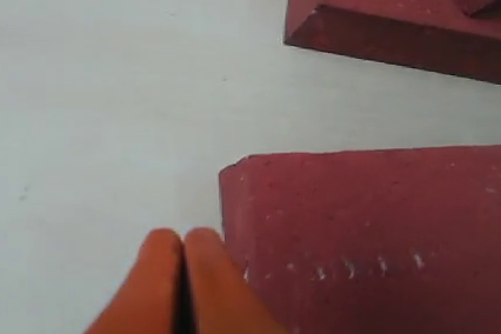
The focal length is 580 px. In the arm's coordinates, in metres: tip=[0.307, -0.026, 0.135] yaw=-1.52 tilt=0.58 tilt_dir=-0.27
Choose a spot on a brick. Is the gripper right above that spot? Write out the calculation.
Brick: at (403, 264)
Going straight down, the gripper lands at: (114, 249)
Gap right in the image ≈ 0.109 m
Gap up in the image ≈ -0.004 m
Image right, in the arm's axes = (cos(yaw), sin(yaw)) = (cos(-1.52), sin(-1.52)) = (0.051, -0.999)
Image up, in the arm's axes = (-sin(yaw), cos(yaw)) = (0.999, 0.051)
Move = gap right × image right + gap up × image up = 0.109 × (0.051, -0.999) + (-0.004) × (0.999, 0.051) = (0.002, -0.109) m
New position = tip + move = (0.307, -0.026) + (0.002, -0.109) = (0.309, -0.135) m
Distance to move = √(0.002² + (-0.109)²) = 0.109 m
Lined up (within 0.02 m)? 0.109 ≥ 0.02, so no
